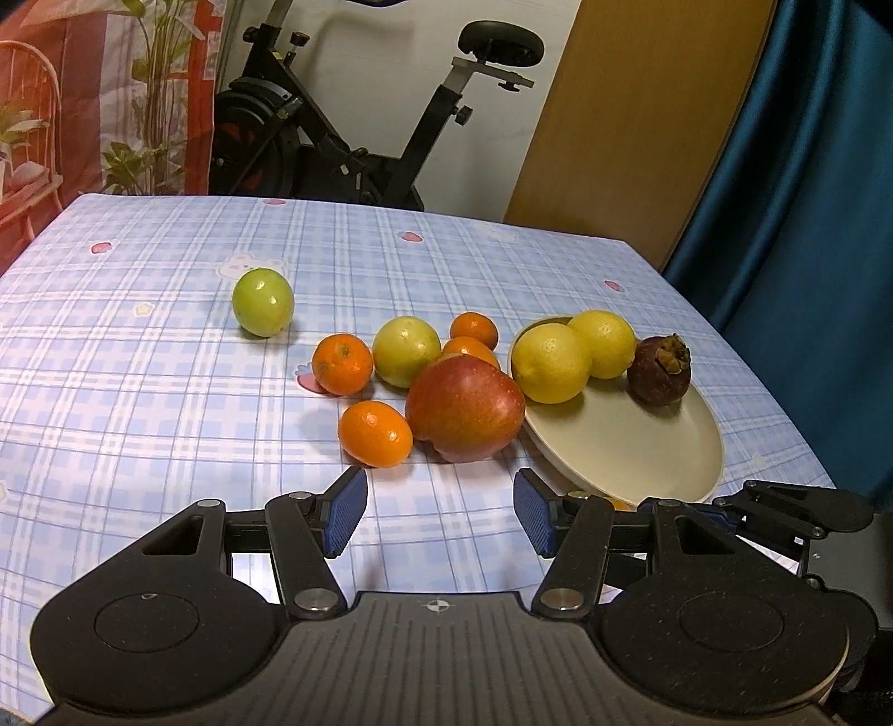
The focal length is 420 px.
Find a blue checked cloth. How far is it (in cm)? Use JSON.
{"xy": [138, 401], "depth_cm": 20.7}
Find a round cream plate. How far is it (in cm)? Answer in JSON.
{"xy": [618, 447], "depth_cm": 27.8}
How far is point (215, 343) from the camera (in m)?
0.26
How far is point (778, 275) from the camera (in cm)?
45.7
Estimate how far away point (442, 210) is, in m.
1.28
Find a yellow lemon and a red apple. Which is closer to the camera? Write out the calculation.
Yellow lemon: pixel (550, 359), depth ≈ 27.3 cm
Red apple: pixel (463, 406), depth ≈ 22.0 cm
Depths: 22.0 < 27.3
Answer: red apple
